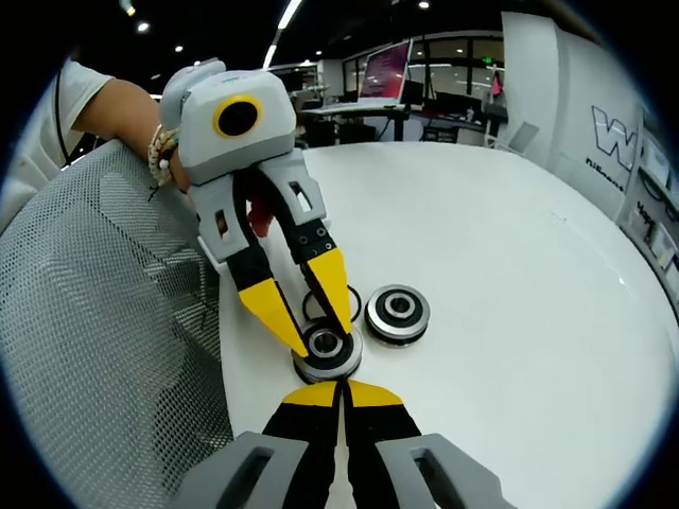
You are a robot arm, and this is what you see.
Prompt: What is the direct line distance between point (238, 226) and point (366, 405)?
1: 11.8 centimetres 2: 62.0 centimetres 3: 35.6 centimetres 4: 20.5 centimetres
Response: 1

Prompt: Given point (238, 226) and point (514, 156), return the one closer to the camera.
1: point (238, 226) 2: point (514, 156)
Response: 1

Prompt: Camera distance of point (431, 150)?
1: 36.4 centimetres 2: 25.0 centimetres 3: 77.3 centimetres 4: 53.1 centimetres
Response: 4

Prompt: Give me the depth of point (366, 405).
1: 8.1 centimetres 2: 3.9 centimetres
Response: 1

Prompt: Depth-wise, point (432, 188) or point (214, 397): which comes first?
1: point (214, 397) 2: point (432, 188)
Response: 1

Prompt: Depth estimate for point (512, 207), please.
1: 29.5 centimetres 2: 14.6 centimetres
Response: 1

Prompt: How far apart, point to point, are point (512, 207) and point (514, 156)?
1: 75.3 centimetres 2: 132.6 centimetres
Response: 1

